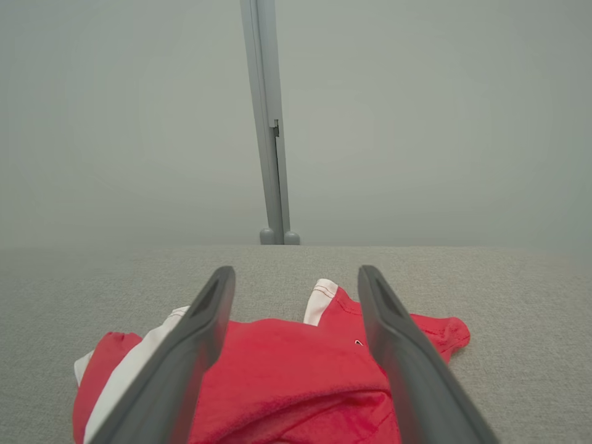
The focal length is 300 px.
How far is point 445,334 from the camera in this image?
0.261 meters

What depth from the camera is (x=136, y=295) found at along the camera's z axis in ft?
1.155

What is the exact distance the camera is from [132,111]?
0.694m

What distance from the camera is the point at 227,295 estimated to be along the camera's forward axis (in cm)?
9.1

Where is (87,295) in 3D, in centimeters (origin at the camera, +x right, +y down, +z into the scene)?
(-25.7, 9.0, 36.1)

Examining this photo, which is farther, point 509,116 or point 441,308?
point 509,116

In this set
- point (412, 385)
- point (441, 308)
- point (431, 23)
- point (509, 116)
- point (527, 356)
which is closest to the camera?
point (412, 385)

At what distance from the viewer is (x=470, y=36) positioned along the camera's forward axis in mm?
543

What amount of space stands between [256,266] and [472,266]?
28.0cm

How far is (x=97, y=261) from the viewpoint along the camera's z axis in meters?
0.447

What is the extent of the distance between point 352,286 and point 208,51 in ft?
1.799

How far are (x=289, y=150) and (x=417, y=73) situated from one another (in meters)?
0.280

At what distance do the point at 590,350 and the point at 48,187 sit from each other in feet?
3.628

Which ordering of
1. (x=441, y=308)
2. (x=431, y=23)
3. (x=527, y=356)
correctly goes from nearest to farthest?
(x=527, y=356) < (x=441, y=308) < (x=431, y=23)

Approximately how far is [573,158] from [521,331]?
1.681ft

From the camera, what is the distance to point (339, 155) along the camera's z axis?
0.666 metres

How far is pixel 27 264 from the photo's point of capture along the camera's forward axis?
0.458 m

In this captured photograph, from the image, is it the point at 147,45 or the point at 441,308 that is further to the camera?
the point at 147,45

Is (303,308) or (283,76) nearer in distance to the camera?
(303,308)

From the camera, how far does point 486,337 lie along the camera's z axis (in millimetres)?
274

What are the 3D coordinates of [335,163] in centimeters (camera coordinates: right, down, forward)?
(8.5, -12.6, 67.4)

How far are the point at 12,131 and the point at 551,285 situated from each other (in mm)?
1126

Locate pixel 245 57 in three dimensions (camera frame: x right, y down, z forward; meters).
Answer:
(-0.099, -0.322, 0.620)
